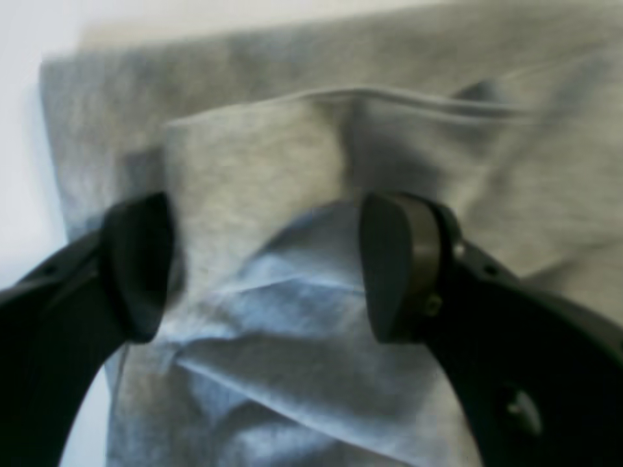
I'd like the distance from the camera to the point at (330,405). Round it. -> Its depth is about 11 centimetres.
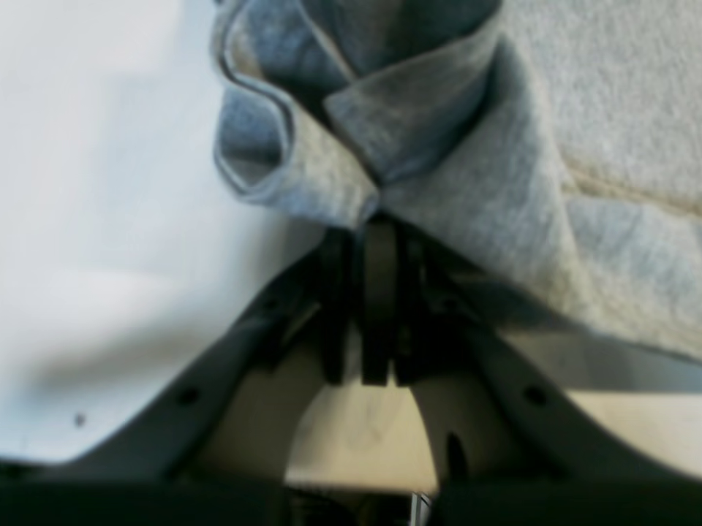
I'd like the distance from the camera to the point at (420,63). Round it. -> Its depth is about 11 centimetres.
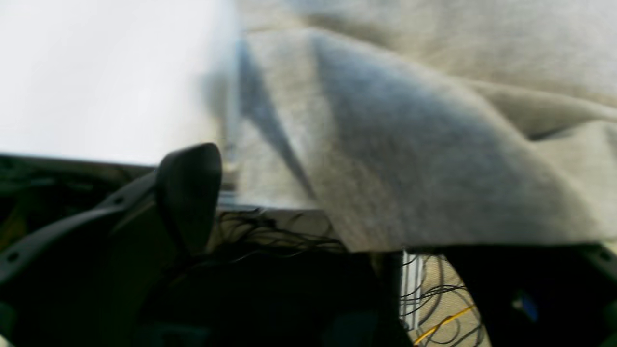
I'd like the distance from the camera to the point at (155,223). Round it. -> Its depth is about 7 centimetres.
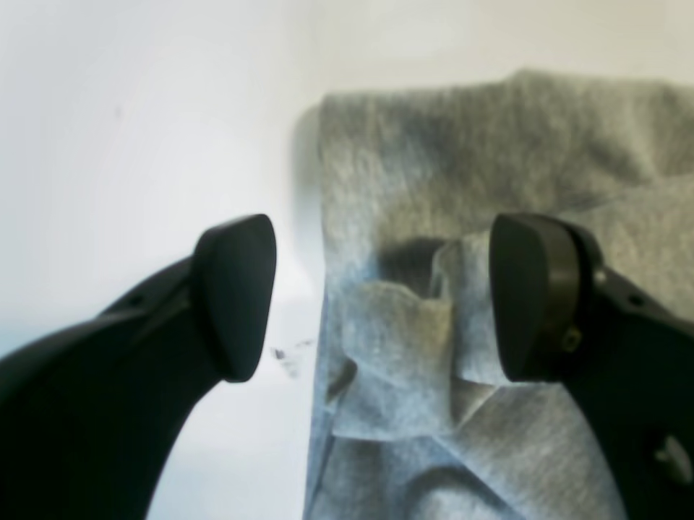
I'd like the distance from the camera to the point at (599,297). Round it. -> Its depth is about 7 centimetres.
